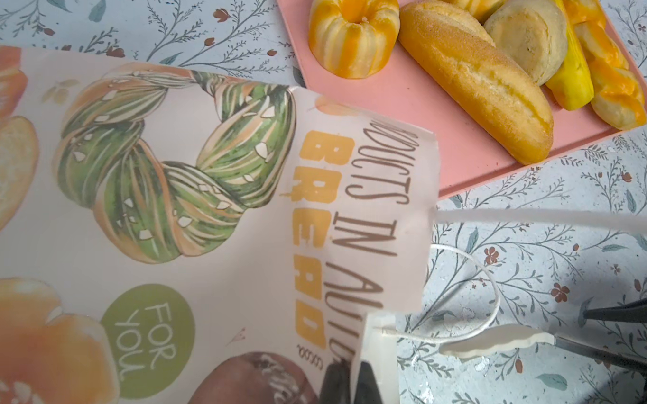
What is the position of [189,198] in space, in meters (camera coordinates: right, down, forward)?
(-0.058, -0.002, 0.147)

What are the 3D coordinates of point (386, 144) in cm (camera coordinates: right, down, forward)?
(2.7, -2.4, 13.7)

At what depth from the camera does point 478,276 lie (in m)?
0.289

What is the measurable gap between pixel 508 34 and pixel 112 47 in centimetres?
38.0

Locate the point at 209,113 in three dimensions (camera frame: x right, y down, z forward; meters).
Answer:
(-0.055, -0.041, 0.161)

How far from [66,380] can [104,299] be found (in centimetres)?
3.0

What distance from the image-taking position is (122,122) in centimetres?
16.4

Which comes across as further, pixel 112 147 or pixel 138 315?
pixel 112 147

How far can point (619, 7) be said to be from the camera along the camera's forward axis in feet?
1.257

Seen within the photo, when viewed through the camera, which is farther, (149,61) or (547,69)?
(149,61)

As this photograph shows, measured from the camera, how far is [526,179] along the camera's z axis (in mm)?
316

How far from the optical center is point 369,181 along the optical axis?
12.7 cm

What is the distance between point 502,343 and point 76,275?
289mm

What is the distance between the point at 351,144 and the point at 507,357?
258 mm

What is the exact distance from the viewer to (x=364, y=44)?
289 mm

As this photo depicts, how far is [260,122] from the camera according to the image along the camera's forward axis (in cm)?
15.5

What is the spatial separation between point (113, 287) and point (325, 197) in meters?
0.094

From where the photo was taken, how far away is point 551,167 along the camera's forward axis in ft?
1.054

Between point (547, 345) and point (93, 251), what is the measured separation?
13.62 inches

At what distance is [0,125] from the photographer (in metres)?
0.174

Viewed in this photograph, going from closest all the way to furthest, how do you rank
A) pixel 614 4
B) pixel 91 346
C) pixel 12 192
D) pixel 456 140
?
1. pixel 91 346
2. pixel 12 192
3. pixel 456 140
4. pixel 614 4

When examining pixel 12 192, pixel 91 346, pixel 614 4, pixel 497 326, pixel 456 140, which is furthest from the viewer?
pixel 614 4

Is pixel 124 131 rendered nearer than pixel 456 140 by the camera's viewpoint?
Yes
